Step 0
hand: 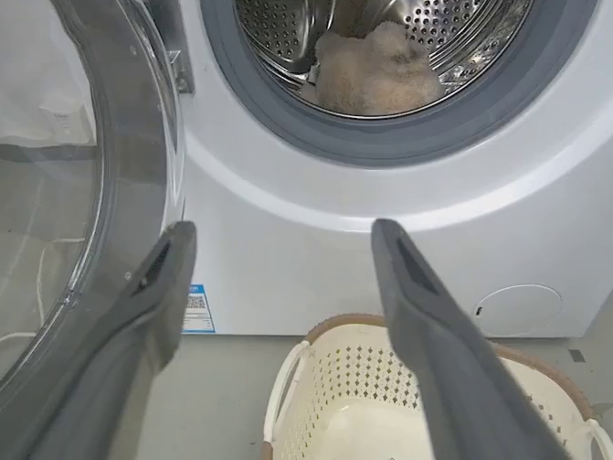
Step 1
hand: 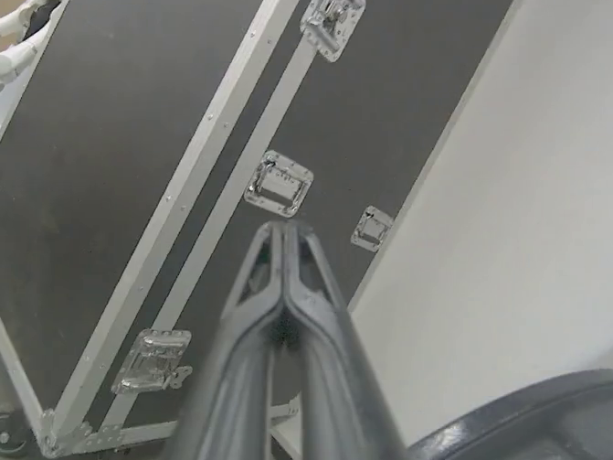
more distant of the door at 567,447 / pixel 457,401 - Pixel 457,401
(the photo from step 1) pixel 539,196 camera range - 1091 millimetres
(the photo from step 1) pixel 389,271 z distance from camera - 1265 millimetres
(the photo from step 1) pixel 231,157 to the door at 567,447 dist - 663 millimetres
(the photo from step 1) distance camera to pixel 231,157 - 769 millimetres
